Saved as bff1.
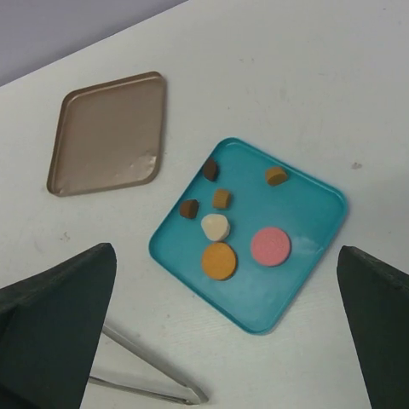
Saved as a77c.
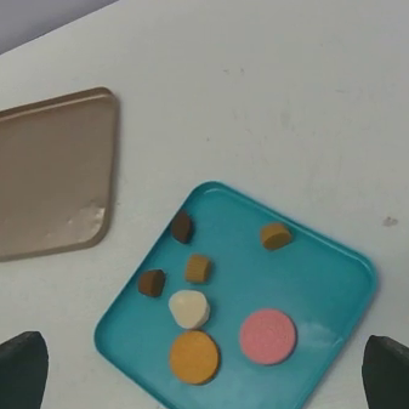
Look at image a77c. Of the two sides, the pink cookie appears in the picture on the right.
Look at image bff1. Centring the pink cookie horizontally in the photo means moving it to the left.
